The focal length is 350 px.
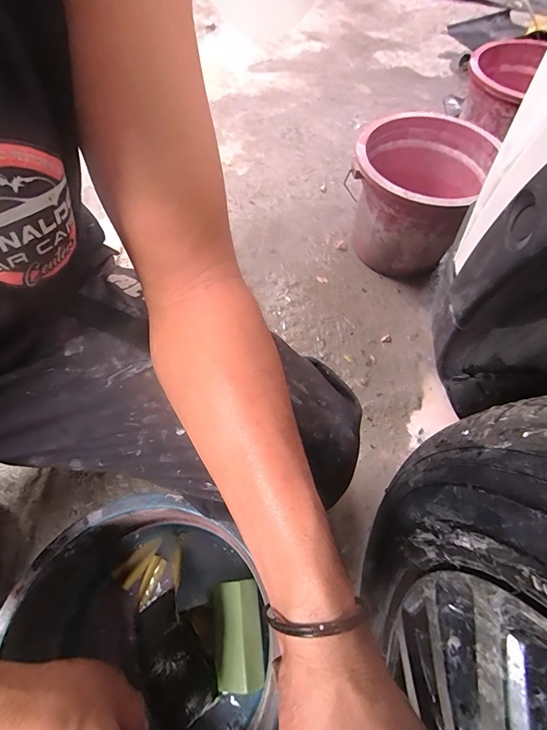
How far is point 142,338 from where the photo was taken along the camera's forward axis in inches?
12.11

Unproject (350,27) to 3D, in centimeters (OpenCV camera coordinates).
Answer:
(27.7, -122.2, 127.2)

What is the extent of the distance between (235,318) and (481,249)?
166 millimetres

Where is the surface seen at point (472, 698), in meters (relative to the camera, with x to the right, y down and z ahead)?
(0.129, 0.216, 0.228)

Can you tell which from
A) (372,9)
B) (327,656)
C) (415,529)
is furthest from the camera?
(372,9)

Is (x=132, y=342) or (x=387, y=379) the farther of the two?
(x=387, y=379)

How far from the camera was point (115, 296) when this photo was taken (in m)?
0.330

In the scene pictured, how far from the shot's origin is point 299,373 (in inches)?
12.55

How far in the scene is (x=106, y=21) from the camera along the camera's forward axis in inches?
5.93

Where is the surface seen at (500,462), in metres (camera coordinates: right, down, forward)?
(0.117, 0.050, 0.181)

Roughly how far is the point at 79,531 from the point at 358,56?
5.154 feet

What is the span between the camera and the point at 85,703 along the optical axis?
25.4cm

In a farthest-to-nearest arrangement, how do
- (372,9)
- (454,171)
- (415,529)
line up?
(372,9) → (454,171) → (415,529)

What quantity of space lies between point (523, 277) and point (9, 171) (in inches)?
10.07

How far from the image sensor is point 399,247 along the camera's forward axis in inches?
27.49

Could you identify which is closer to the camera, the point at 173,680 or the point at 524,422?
the point at 524,422

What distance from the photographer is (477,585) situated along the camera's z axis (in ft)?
0.703

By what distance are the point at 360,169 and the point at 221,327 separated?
52.9cm

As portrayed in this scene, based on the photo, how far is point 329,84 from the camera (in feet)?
3.760

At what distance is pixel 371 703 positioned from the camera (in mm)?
172

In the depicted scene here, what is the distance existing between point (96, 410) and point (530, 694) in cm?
32.6

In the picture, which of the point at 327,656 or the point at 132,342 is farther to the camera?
the point at 132,342

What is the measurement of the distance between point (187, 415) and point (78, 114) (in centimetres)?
18.0
